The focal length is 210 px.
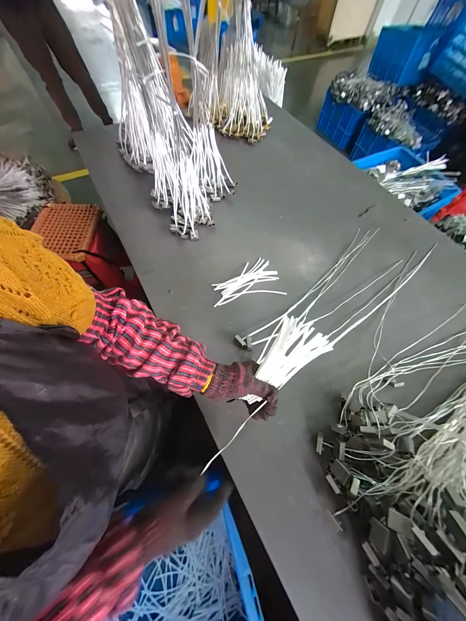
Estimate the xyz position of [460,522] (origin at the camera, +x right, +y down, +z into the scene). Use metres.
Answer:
(0.299, 0.279, 0.271)

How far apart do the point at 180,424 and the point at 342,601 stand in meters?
0.512

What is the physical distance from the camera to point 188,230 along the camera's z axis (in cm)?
69.7

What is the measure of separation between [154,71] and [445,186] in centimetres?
139.8

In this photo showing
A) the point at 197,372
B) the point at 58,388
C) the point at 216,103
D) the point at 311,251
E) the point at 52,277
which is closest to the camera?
the point at 58,388

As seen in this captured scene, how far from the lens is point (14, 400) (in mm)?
145

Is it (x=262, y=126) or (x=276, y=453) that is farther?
(x=262, y=126)

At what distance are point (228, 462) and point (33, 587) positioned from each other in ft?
1.128

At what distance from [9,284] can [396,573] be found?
604 millimetres

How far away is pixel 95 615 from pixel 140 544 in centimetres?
6.1

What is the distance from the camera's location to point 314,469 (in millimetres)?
430

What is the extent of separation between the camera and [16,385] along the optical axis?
0.495 feet

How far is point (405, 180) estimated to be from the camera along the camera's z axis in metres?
1.144

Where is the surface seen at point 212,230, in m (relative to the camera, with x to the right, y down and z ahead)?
(-0.069, -0.273, 0.706)

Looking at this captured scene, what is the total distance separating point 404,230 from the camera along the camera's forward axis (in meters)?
0.750

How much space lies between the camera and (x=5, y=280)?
0.537 ft

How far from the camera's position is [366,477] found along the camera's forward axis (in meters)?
0.409

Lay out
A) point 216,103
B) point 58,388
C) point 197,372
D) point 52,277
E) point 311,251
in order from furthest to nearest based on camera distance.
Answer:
1. point 216,103
2. point 311,251
3. point 197,372
4. point 52,277
5. point 58,388

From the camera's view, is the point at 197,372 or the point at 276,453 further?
the point at 276,453

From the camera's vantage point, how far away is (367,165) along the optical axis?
1.198 m

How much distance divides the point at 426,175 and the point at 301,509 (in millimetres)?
1622

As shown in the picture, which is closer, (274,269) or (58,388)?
(58,388)

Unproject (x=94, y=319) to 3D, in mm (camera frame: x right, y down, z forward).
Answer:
(-187, 12, 279)
